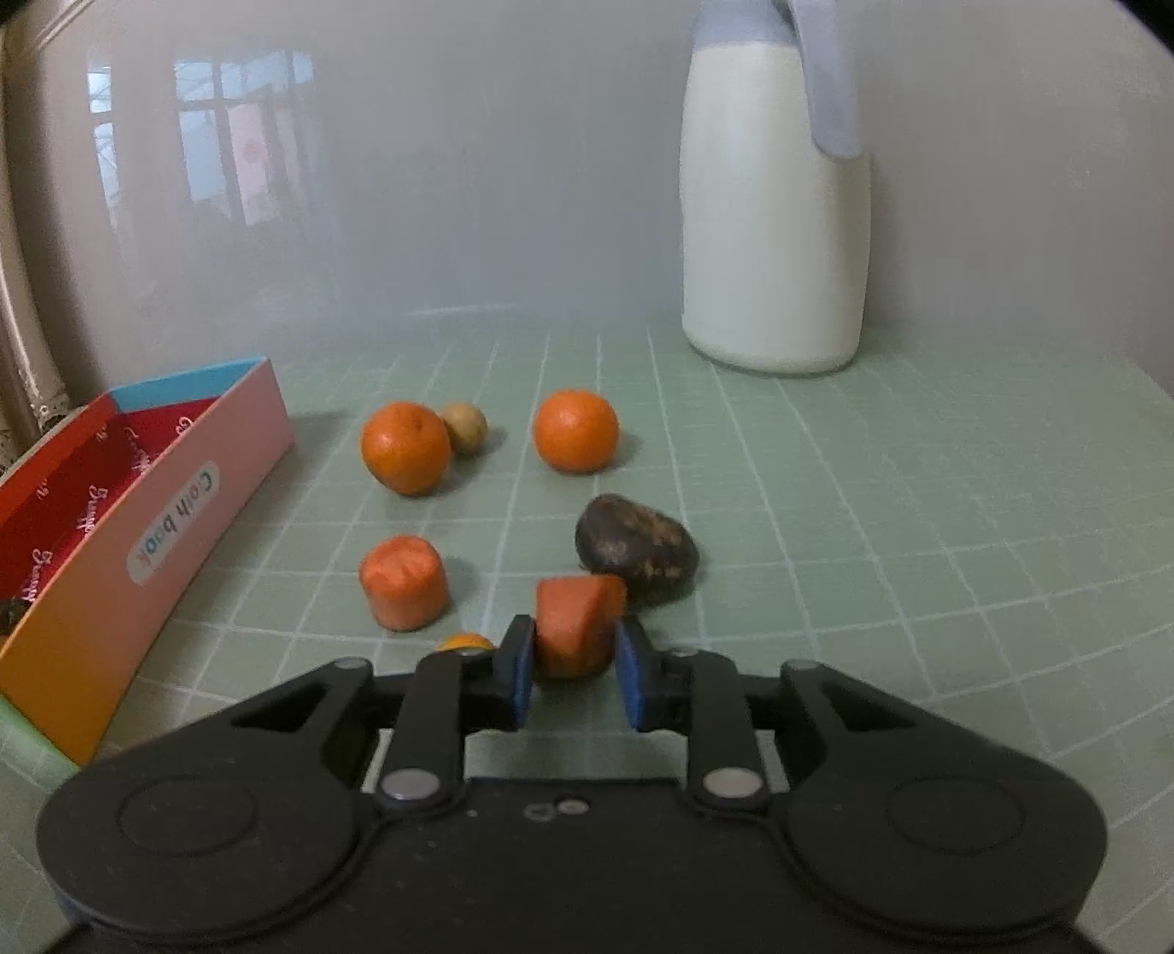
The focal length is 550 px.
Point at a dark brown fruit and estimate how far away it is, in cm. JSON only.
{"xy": [637, 550], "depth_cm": 17.1}
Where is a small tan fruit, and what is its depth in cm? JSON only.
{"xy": [465, 428], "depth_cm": 25.9}
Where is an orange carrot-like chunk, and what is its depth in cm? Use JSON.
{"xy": [574, 621], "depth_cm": 13.5}
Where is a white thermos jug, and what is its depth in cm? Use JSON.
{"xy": [770, 197], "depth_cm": 25.7}
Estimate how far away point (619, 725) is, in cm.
14.6
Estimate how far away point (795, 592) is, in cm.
18.0
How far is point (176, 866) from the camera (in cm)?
3.4
